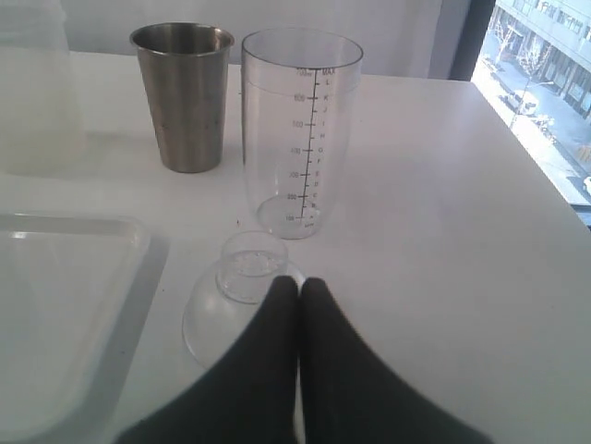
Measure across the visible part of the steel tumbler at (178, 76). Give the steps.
True size: about 14.0 cm
Opposite edges: (168, 167), (184, 22)
Size in pixels = sqrt((184 - 168)^2 + (167 - 22)^2) = 146 px
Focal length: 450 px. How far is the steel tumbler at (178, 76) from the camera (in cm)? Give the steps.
Depth = focal length * true size / size in pixels = 450 * 14.0 / 146 = 43.2 cm
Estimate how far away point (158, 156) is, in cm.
48.3
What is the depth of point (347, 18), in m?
0.719
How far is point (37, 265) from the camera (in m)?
0.346
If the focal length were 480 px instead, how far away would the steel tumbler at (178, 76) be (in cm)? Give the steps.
Depth = focal length * true size / size in pixels = 480 * 14.0 / 146 = 46.0 cm
